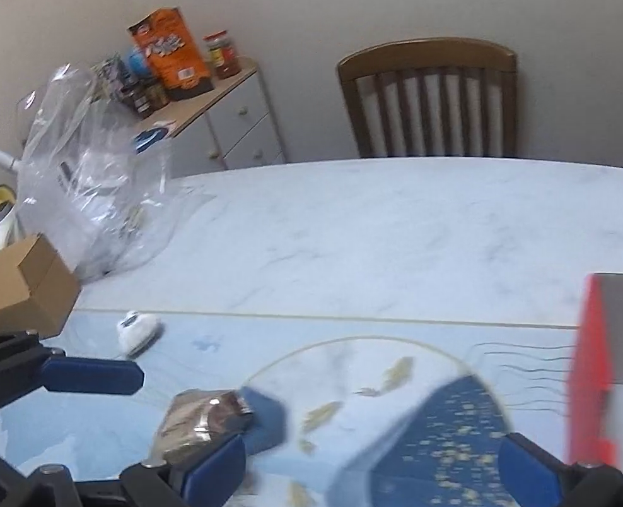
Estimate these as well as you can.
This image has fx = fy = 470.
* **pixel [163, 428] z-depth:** 33.3 cm
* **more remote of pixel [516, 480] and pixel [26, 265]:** pixel [26, 265]
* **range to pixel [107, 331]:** 51.6 cm
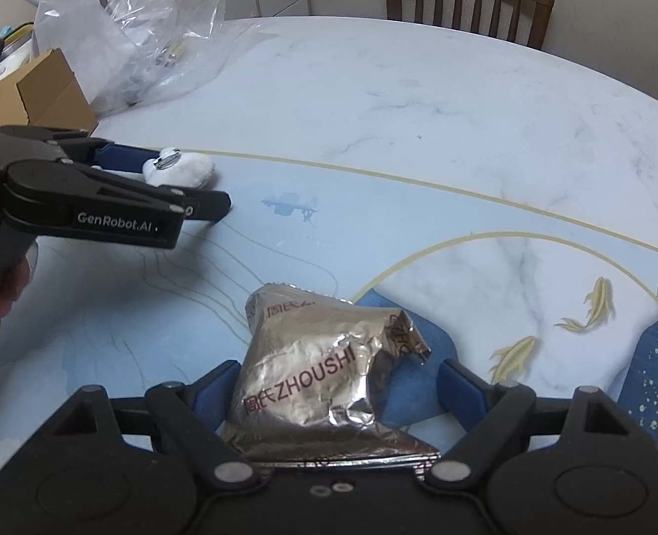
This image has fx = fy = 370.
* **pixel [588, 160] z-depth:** 23.2 cm
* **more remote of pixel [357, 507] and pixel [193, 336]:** pixel [193, 336]
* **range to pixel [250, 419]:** 11.2 cm
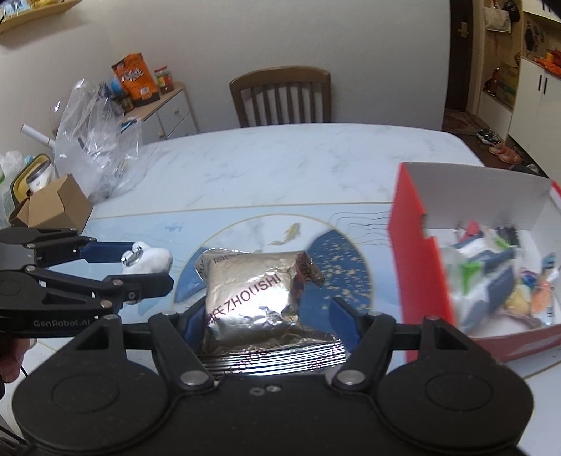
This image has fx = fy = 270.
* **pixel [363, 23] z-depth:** 84.3 cm
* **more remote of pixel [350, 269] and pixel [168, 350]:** pixel [350, 269]
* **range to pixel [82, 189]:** 47.7 cm
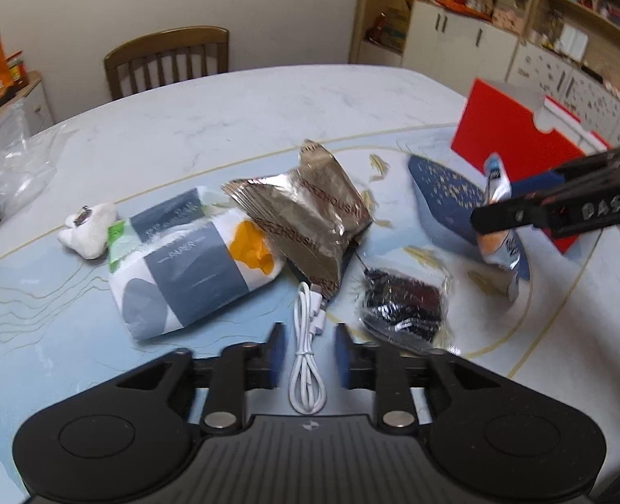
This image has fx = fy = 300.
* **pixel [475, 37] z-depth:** 152.5 cm
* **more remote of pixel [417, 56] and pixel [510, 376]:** pixel [417, 56]
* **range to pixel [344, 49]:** 116.8 cm
